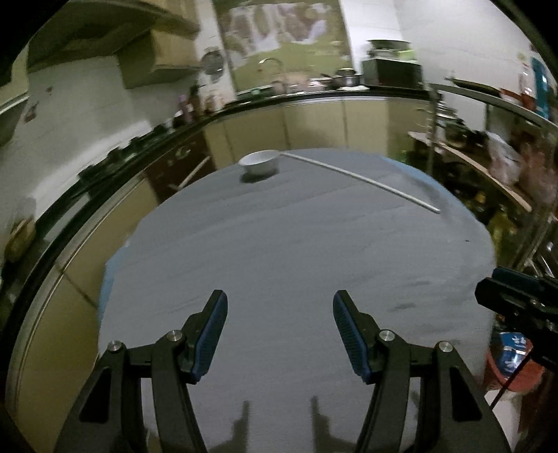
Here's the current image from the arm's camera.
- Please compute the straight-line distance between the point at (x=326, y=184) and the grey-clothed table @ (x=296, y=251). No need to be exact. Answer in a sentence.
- They're about 9 inches apart.
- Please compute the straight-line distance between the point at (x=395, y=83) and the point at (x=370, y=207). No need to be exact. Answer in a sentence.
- They're about 61 inches apart.
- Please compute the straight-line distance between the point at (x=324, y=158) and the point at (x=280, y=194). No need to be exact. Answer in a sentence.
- They're about 9 inches apart.
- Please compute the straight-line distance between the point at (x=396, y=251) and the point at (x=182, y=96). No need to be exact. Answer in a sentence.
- They're about 62 inches apart.
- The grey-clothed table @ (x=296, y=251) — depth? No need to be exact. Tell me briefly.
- 14 inches or so.
